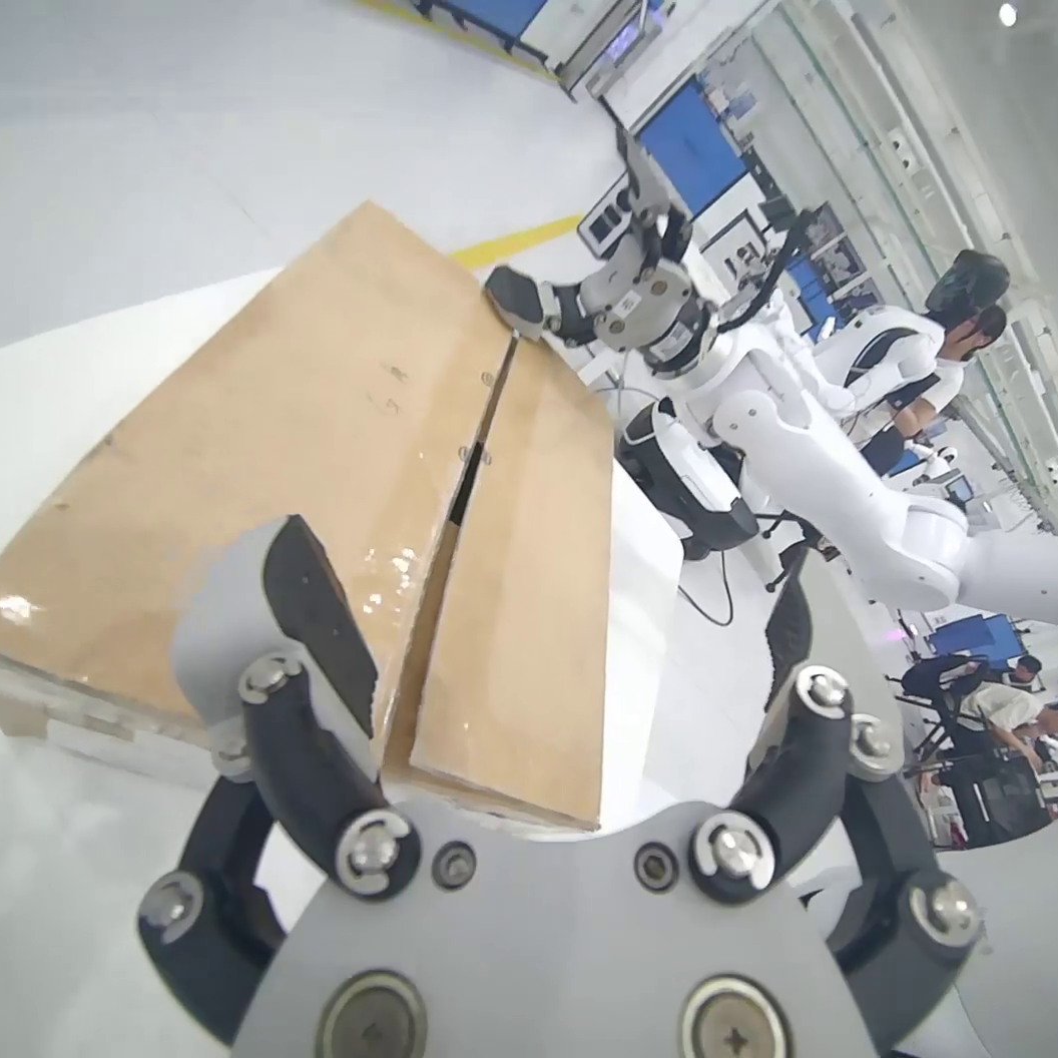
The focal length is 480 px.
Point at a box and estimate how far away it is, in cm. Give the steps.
Position in the image: (368, 398)
Endpoints: (74, 469), (609, 532)
Span in pixels = √((609 − 74)² + (532 − 469)²) = 539 px
Physical span ≈ 25.1 cm
Distance = focal length × physical span ÷ span in pixels = 480 × 25.1 ÷ 539 = 22.4 cm
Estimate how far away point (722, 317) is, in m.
0.36
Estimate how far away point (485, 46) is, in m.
3.37
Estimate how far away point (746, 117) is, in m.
4.84
